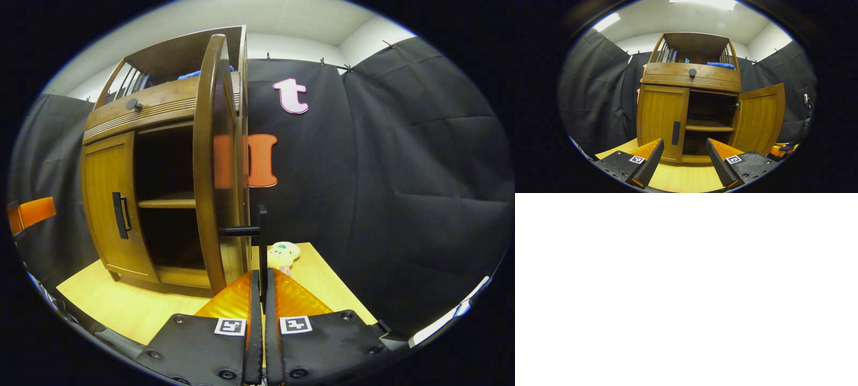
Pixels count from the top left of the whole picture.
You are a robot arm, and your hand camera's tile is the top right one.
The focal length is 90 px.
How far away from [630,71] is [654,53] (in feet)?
2.561

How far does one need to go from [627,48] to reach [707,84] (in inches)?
68.14

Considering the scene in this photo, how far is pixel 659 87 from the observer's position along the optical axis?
419 millimetres

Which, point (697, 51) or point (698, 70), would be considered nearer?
point (698, 70)

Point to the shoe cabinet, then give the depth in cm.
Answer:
(689, 77), 41.2 cm

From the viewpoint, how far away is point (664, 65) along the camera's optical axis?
43.5 centimetres

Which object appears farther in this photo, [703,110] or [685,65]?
[703,110]

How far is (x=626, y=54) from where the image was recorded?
967 millimetres

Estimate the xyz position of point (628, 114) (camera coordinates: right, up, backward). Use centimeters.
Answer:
(-75.7, -25.5, -94.8)

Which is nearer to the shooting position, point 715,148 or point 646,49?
point 715,148

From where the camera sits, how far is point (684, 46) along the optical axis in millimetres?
686

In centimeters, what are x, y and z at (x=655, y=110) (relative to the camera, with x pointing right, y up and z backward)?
(-14.9, -7.3, -40.9)

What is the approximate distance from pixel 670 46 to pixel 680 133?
33.18 inches

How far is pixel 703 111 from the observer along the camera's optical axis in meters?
0.740

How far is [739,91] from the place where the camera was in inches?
15.28

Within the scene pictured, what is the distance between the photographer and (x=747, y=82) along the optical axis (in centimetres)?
84.5

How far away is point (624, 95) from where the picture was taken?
0.968 meters

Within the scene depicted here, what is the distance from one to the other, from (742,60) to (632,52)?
172.9cm
